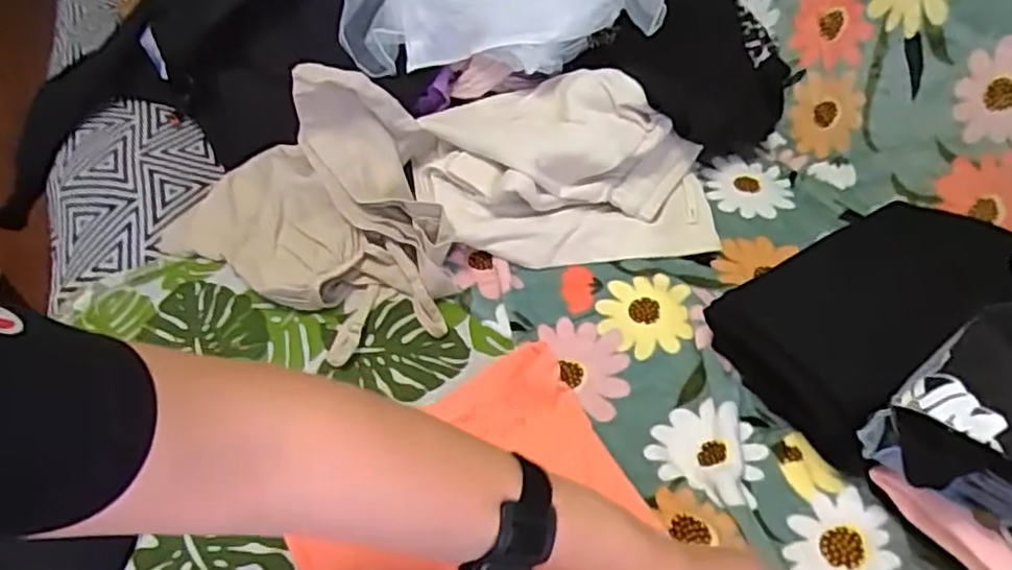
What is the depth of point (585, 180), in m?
0.72
